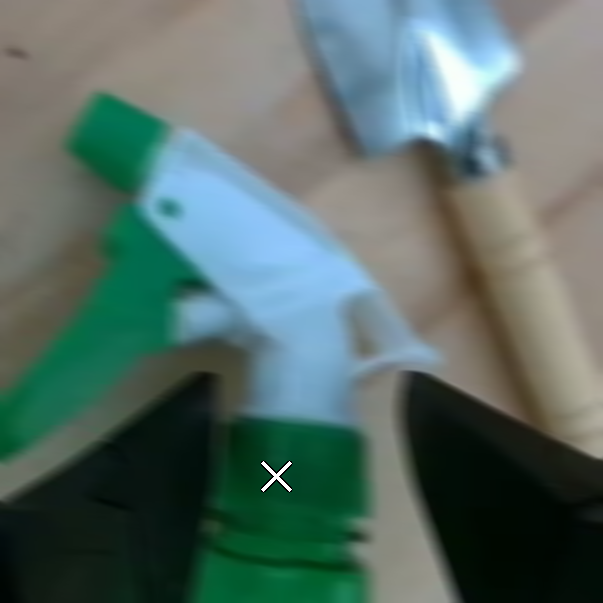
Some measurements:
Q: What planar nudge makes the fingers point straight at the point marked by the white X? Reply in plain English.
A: Lining up the fingers on the point marked by the white X means moving them 0.7 centimeters left and 0.4 centimeters down.
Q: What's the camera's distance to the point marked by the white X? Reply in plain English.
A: The point marked by the white X is at a depth of 9.3 centimeters.
